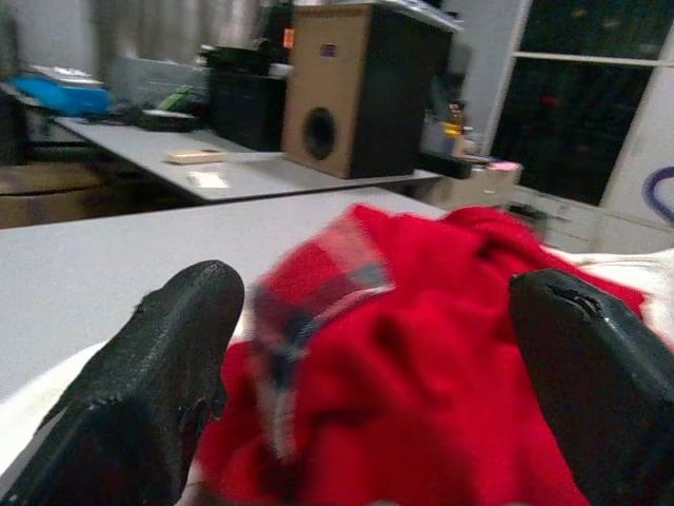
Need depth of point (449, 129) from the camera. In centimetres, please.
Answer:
118.1 centimetres.
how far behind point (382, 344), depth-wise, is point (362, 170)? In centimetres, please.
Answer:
78.9 centimetres.
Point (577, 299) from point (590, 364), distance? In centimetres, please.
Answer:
1.2 centimetres.
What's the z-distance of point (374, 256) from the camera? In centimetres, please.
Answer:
17.9 centimetres.
